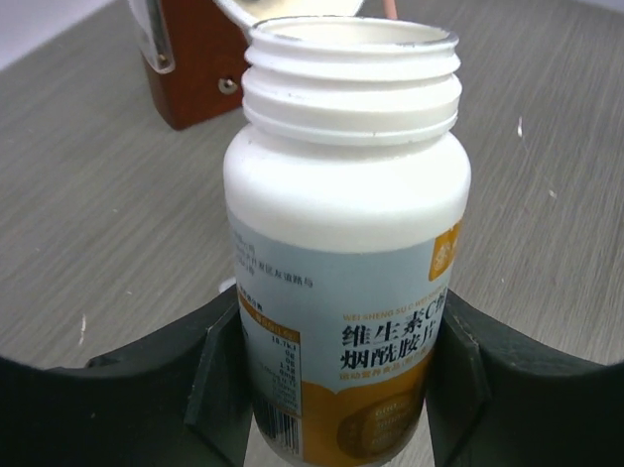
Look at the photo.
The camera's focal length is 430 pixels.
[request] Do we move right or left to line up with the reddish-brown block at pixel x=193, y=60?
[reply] left
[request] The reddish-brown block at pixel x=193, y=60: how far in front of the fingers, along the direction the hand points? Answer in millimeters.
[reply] 298
